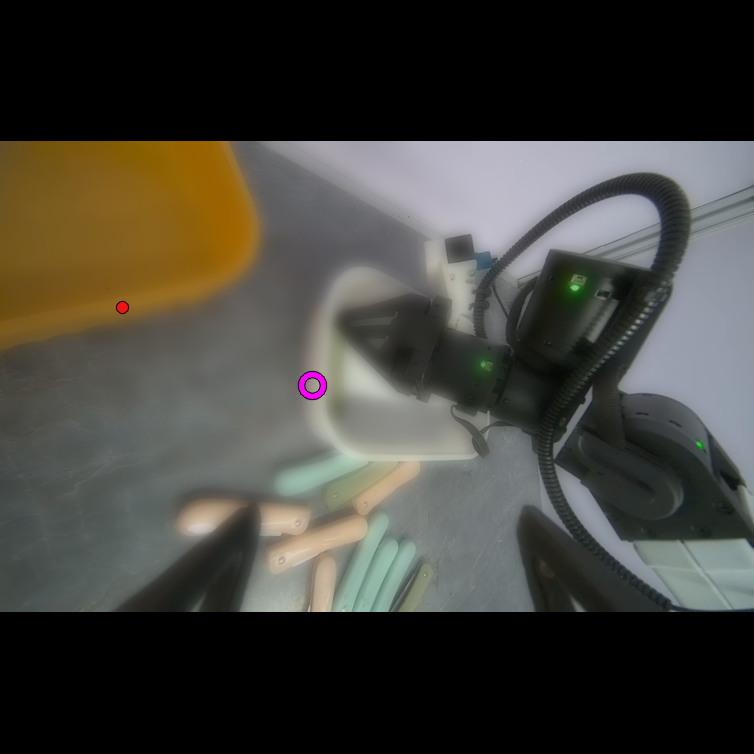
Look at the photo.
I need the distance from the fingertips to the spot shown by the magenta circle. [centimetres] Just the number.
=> 14.6
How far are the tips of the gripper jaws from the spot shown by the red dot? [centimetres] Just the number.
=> 16.1
